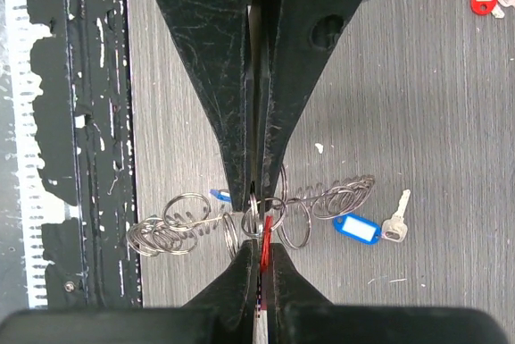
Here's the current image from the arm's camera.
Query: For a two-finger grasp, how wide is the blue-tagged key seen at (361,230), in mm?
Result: 22
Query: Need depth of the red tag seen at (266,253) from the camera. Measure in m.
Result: 0.121
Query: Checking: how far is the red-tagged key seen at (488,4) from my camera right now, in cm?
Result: 32.5
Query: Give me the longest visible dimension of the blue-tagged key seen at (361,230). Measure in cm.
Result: 4.7
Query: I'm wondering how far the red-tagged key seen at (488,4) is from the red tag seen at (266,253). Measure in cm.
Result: 35.6
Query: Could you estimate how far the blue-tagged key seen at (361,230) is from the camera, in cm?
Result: 34.6
